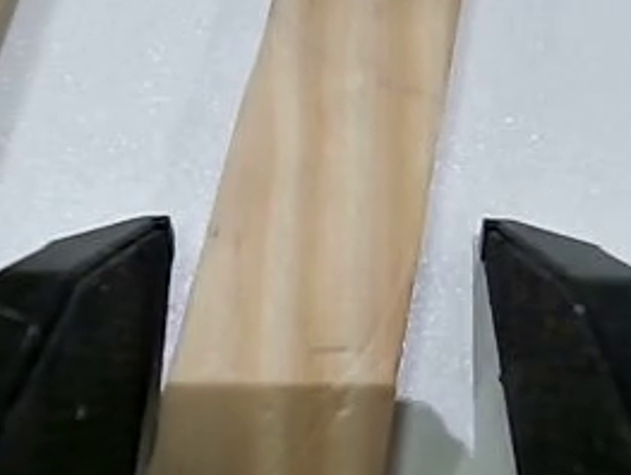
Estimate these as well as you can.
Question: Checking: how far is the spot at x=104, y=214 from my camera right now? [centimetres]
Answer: ~10.4 centimeters

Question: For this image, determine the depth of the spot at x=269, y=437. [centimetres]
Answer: ~8.7 centimeters

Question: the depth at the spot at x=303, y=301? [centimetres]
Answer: ~9.0 centimeters

